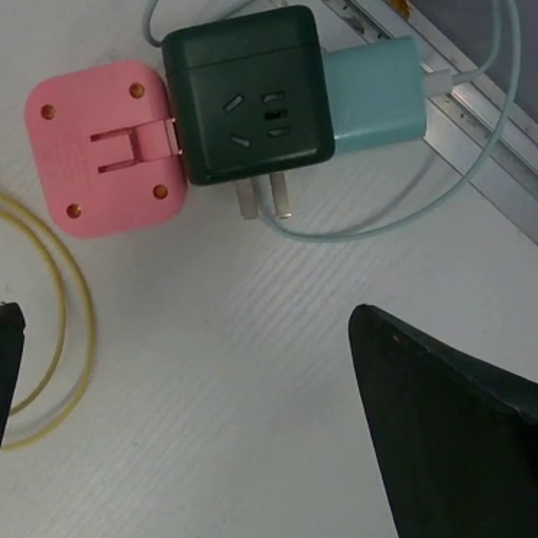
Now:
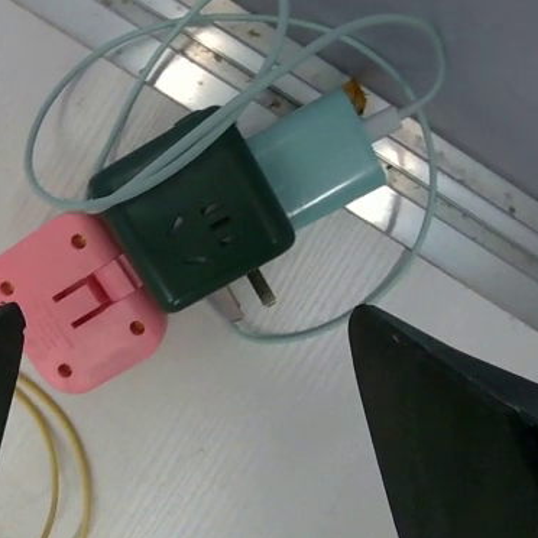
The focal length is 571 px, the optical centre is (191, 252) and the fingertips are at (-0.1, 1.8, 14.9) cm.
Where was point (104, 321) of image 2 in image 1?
[130, 176]
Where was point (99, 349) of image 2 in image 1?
[116, 200]
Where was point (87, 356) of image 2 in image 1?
[102, 204]
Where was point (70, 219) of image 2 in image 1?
[135, 67]
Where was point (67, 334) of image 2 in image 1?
[90, 176]
